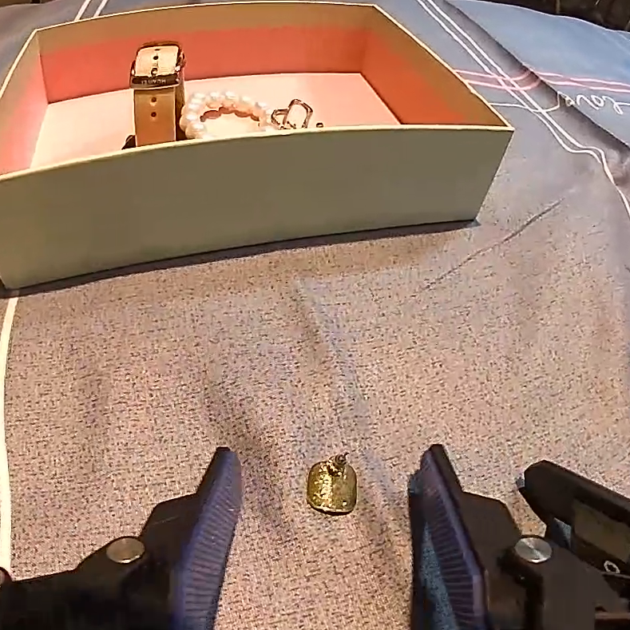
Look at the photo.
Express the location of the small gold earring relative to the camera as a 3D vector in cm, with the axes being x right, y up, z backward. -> (0.0, -4.0, -12.2)
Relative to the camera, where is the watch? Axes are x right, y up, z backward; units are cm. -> (-6.5, 8.8, -15.8)
